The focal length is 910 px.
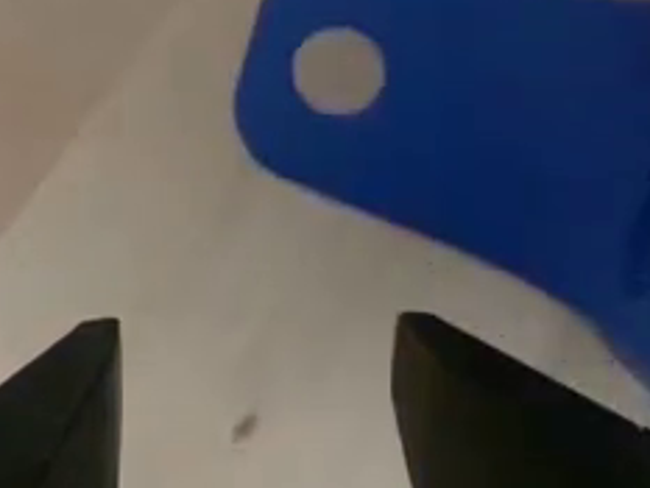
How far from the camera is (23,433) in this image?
0.070 m

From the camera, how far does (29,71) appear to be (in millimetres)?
134

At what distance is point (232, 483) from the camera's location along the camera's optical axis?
168 mm

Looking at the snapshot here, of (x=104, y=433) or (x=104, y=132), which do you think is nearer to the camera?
(x=104, y=433)

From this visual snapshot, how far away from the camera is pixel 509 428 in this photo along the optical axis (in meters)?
0.078

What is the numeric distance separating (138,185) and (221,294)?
24mm

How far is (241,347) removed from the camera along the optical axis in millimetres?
159

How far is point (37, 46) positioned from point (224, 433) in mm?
76

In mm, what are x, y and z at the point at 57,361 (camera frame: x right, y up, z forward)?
(-26, -11, 86)

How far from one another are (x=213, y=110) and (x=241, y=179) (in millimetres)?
13

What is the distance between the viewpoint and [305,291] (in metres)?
0.159

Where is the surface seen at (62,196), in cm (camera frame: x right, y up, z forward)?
(-4.3, 0.8, 14.2)

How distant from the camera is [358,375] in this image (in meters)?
0.168

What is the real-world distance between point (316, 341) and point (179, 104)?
0.162 feet

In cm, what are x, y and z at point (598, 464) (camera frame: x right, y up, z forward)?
(2.0, -1.6, 7.1)

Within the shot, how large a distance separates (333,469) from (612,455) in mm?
105

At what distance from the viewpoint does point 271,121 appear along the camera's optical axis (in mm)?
147

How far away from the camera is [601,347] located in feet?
0.589
